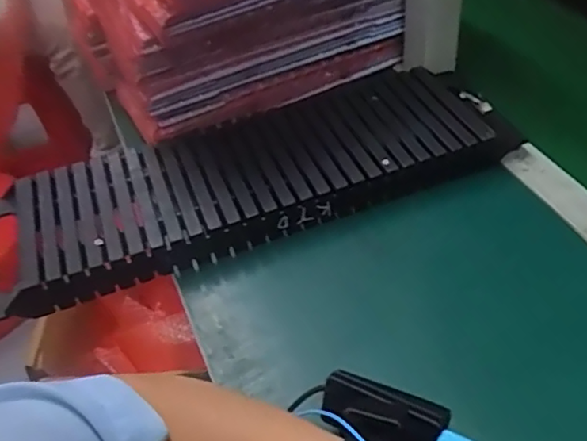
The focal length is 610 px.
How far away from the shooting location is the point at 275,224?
49.4 cm

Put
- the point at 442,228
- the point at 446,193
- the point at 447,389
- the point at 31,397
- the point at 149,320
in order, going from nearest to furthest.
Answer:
the point at 31,397
the point at 447,389
the point at 442,228
the point at 446,193
the point at 149,320

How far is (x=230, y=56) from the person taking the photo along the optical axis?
586 millimetres

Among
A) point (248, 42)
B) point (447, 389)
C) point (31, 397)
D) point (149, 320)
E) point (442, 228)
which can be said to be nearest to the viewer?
point (31, 397)

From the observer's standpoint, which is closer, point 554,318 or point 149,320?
point 554,318

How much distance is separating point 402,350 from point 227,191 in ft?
0.645

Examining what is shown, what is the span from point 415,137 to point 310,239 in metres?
0.135

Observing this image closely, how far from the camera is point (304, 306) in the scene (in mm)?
436

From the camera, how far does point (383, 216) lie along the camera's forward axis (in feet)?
1.664

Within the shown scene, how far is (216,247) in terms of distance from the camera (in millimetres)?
494

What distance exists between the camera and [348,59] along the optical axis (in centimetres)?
65.0

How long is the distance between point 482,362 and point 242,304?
17.5cm

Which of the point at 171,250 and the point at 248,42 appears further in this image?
the point at 248,42

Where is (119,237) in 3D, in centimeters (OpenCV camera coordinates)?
(-14.0, 1.4, 49.8)

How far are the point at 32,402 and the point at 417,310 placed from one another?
0.794ft

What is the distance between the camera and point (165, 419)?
1.091 feet

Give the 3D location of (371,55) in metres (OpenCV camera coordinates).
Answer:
(0.085, -0.178, 0.659)

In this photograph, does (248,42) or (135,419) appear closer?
(135,419)

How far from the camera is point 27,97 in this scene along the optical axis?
1829 mm

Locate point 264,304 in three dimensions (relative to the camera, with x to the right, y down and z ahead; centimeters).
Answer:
(-2.1, 6.1, 45.0)

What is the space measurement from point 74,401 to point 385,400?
0.163m

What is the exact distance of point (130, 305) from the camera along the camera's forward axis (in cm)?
109.2

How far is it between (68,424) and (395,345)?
0.211m
